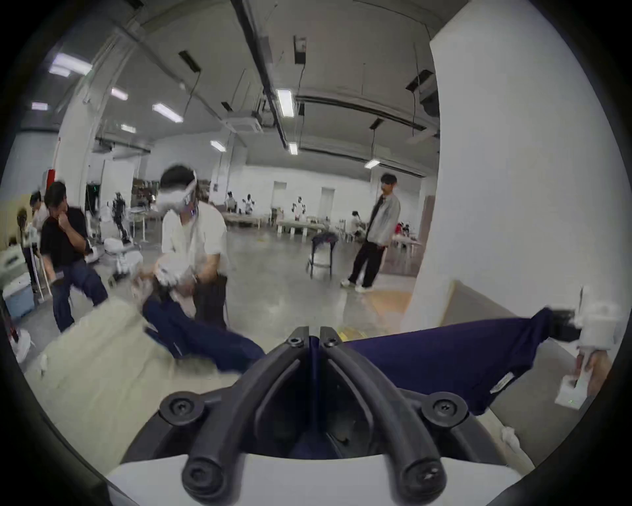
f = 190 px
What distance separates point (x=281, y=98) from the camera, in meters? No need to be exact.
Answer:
3.01 m
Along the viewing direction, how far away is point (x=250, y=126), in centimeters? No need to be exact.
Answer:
433 cm
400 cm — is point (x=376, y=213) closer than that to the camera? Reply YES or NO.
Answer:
YES
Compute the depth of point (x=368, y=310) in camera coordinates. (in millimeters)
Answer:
2158 mm
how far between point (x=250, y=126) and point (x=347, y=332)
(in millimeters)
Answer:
5570 mm
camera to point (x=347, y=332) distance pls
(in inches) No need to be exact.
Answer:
64 in
